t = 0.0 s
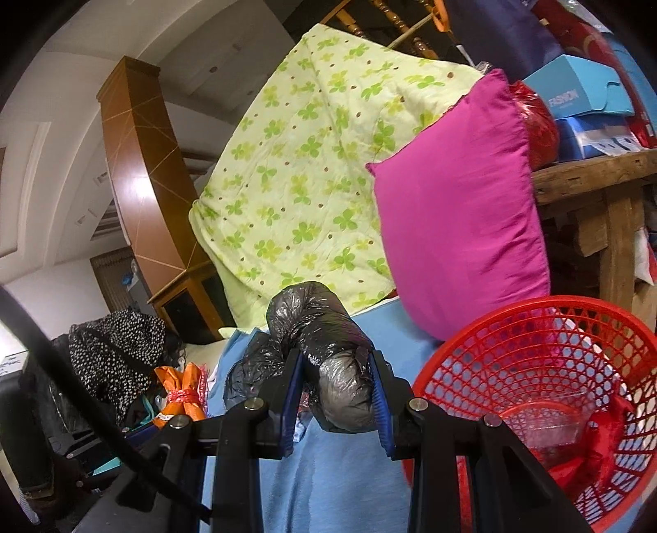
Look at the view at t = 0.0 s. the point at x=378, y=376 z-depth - 3.7 inches.
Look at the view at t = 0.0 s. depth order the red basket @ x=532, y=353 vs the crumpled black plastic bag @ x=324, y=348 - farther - The red basket.
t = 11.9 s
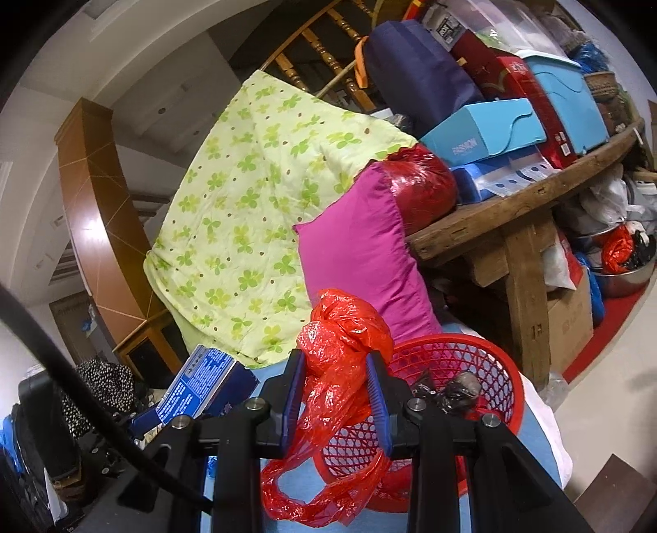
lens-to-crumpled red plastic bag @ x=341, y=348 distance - 4.7 inches.
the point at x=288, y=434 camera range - 2.8 inches.
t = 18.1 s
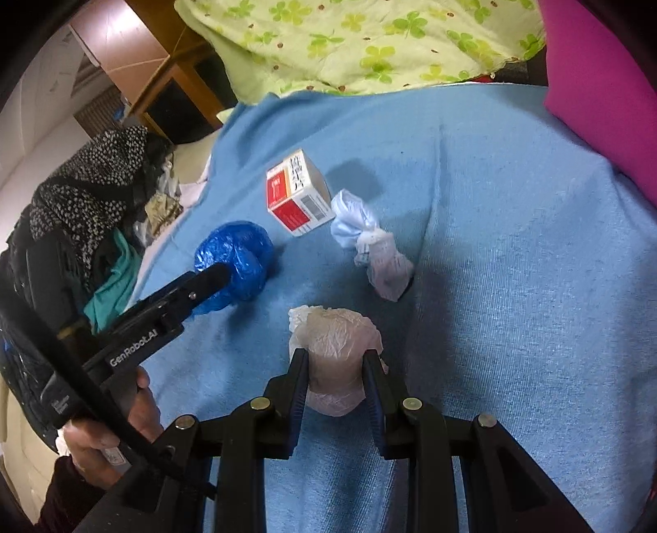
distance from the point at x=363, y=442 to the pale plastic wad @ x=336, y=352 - 2.3 inches.
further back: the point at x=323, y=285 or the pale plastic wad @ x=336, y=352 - The point at x=323, y=285.
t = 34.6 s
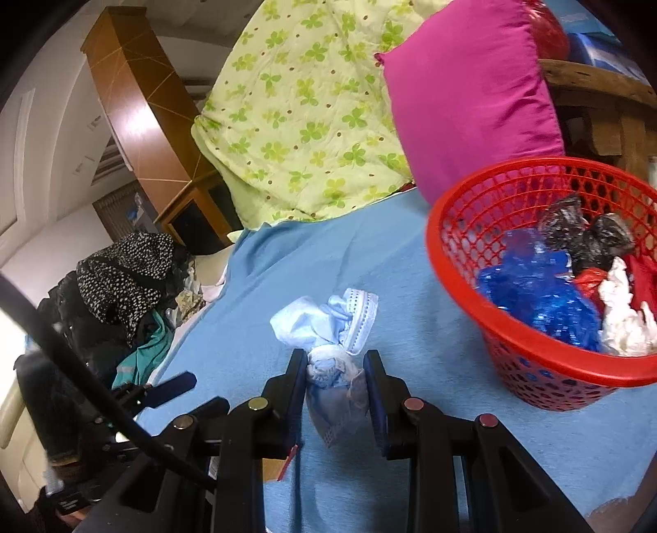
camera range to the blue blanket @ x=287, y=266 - 25.4 inches.
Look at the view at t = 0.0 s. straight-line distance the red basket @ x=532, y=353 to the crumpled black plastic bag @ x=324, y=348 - 9.9 inches.
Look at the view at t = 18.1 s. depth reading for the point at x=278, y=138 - 16.7 inches.
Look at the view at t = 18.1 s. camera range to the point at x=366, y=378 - 4.0 inches.
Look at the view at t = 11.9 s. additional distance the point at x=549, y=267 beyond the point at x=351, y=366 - 14.1 inches.
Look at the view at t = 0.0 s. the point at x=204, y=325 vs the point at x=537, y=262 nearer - The point at x=537, y=262.
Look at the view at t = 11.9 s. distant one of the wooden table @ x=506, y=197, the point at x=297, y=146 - The point at x=297, y=146.
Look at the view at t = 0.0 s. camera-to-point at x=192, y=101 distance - 77.8 inches.
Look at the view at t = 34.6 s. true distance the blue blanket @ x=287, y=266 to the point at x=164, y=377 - 17.5 inches.
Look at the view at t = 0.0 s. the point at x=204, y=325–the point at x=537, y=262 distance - 52.0 inches.
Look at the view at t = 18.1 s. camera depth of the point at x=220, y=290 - 7.4 inches.
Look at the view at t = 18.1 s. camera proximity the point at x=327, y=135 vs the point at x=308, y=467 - The point at x=308, y=467.
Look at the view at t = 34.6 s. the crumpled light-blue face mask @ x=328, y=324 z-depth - 4.8 inches.
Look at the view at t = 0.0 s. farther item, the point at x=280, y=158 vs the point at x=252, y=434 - The point at x=280, y=158.
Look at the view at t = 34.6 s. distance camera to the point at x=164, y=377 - 20.3 inches.
